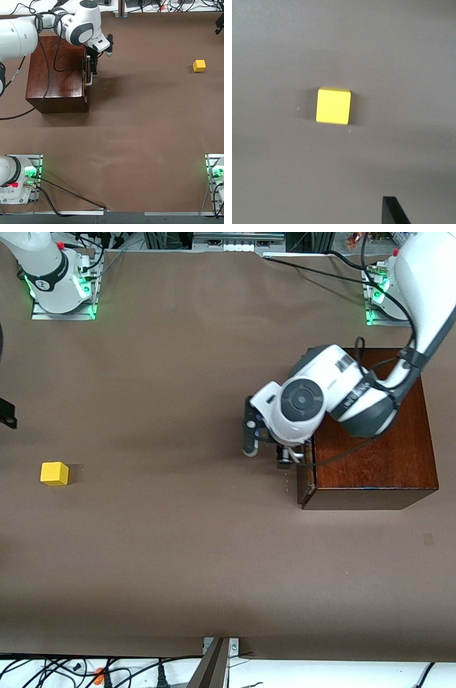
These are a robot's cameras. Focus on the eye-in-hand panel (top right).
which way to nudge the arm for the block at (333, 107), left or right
The block at (333, 107)? right.
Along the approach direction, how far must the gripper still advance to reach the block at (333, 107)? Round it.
Estimated 25cm.
